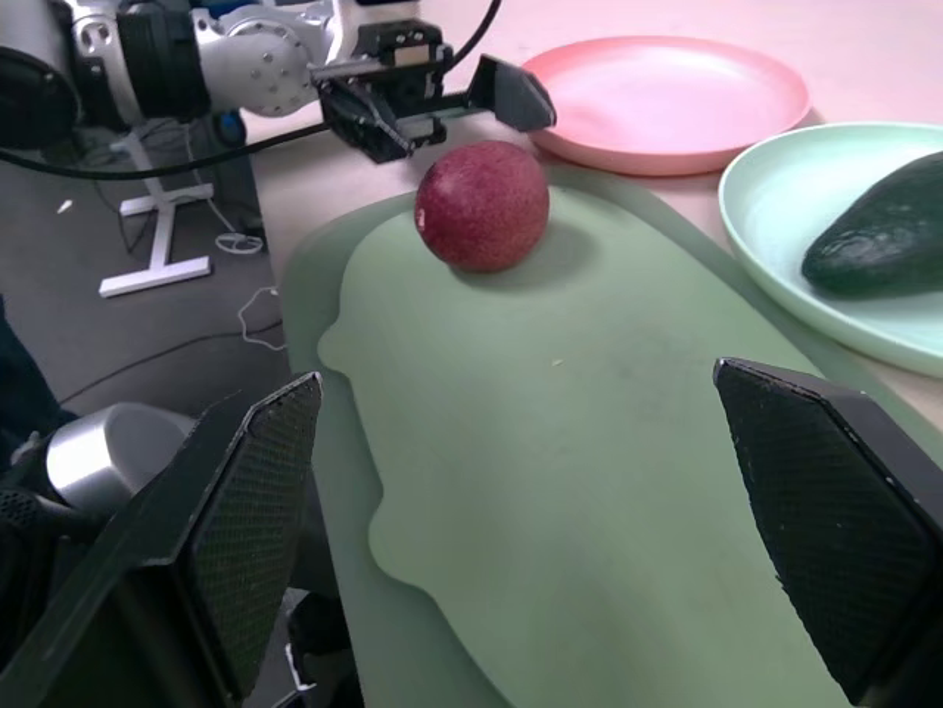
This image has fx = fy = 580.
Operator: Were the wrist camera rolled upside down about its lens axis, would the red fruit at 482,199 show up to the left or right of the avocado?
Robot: right
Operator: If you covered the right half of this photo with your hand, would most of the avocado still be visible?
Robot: no
